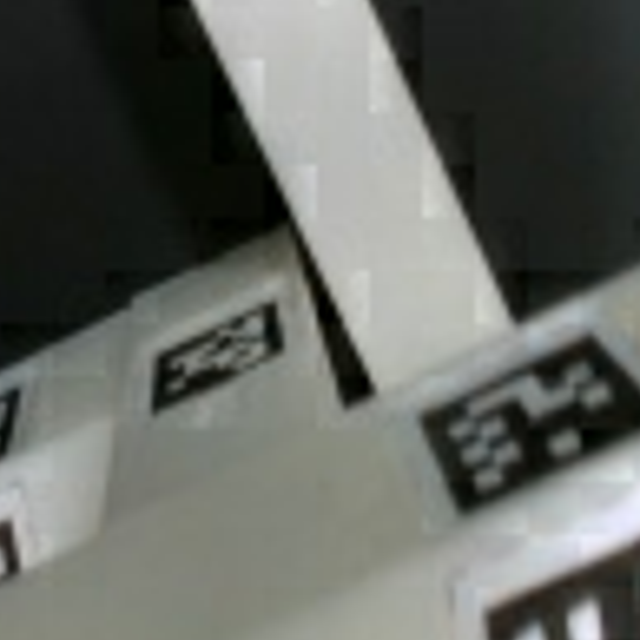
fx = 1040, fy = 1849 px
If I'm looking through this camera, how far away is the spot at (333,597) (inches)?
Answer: ~3.7 in.
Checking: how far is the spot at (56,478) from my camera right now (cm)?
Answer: ~15.8 cm.
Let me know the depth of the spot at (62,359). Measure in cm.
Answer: ~18.0 cm.
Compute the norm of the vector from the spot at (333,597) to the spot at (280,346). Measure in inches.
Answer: ~2.2 in.
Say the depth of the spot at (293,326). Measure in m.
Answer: ~0.151 m.
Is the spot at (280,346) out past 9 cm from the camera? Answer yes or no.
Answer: Yes.
